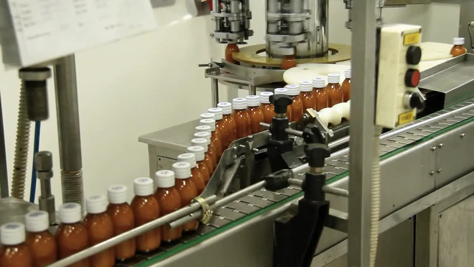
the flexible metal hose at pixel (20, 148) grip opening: 3 centimeters
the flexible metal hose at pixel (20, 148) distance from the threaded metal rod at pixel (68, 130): 14 centimeters
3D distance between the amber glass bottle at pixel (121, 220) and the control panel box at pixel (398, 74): 57 centimeters
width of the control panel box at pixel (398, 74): 8 centimeters
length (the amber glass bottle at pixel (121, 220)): 14 centimeters
